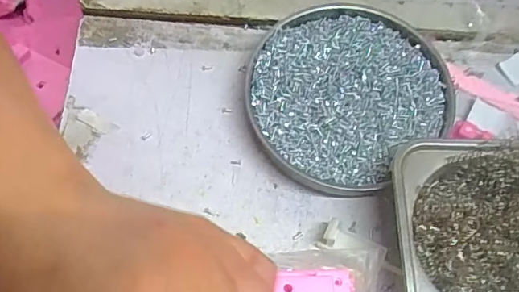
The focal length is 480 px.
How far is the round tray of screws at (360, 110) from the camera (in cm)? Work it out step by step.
Endpoints: (244, 100), (455, 100)
Actual size ≈ 14.4 cm
Size in pixels = 455 − 244 = 211 px
Distance = focal length × actual size ÷ size in pixels = 480 × 14.4 ÷ 211 = 32.8 cm
